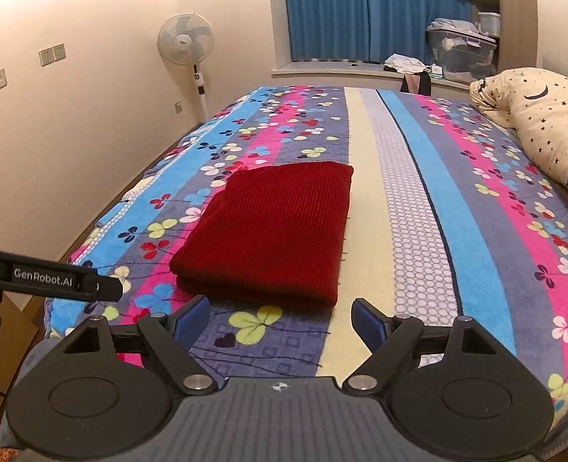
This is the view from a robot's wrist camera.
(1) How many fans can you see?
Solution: There is one fan.
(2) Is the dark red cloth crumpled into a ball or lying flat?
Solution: Lying flat
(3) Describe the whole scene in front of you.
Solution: A bed or mat with a colourful striped and flowered cover fills most of the view, with a piece of dark red cloth lying on it. Behind it are a white fan, a window ledge with blue curtains, and a plastic bin, and a cream patterned bundle sits on the right. Black gripper fingers reach in from the bottom of the view.
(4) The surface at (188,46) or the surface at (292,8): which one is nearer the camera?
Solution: The surface at (188,46) is in front.
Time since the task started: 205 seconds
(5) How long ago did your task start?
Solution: 205 seconds ago
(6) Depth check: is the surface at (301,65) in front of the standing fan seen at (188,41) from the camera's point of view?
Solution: No.
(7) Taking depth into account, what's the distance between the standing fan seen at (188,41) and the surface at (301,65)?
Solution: That's roughly 3.4 ft.
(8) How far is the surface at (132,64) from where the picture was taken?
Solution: The depth is 4.7 ft.
